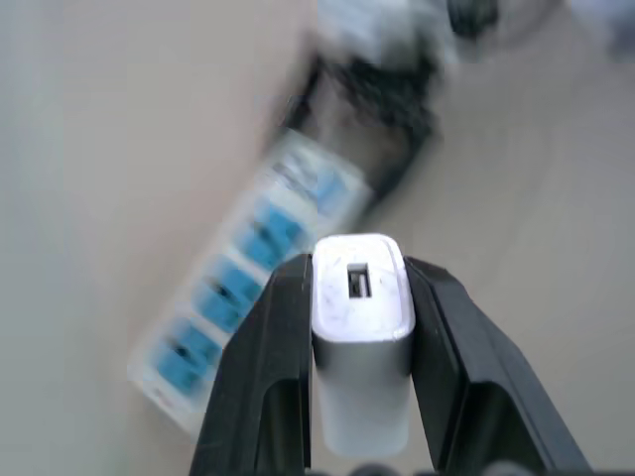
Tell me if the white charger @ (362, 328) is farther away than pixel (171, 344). No.
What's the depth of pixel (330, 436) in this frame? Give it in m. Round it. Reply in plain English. Pixel (330, 436) has a depth from the camera of 0.10 m.
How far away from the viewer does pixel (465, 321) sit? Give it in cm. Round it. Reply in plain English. Seen from the camera, pixel (465, 321) lies at a depth of 7 cm.
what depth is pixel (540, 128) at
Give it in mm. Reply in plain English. Pixel (540, 128) has a depth from the camera of 249 mm.
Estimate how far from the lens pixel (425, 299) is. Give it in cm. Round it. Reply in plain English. The camera sees pixel (425, 299) at a depth of 8 cm.
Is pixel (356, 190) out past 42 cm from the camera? No.
